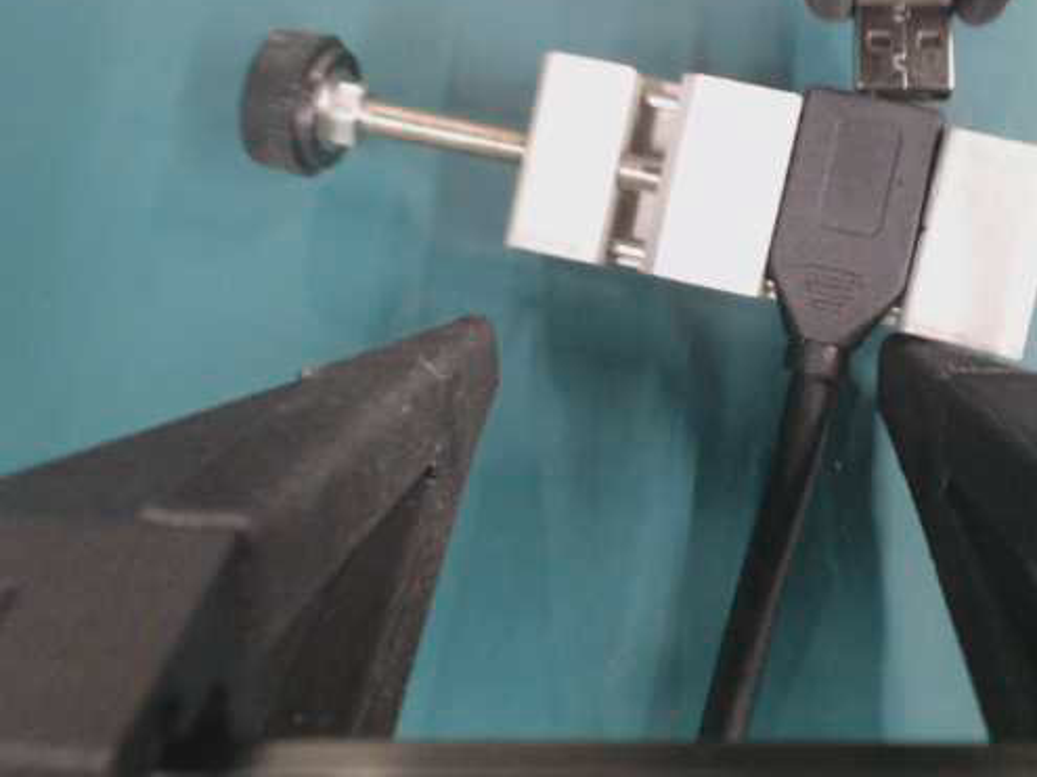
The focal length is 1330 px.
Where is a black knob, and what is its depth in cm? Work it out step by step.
Location: (296, 63)
Endpoints: (283, 168), (313, 33)
Size in pixels = √((313 - 283)² + (168 - 33)²) = 138 px
Real size ≈ 1.9 cm
Depth = focal length · real size / size in pixels = 1330 · 1.9 / 138 = 18.3 cm
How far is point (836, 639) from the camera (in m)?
0.169
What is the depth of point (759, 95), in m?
0.164
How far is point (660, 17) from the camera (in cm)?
19.7
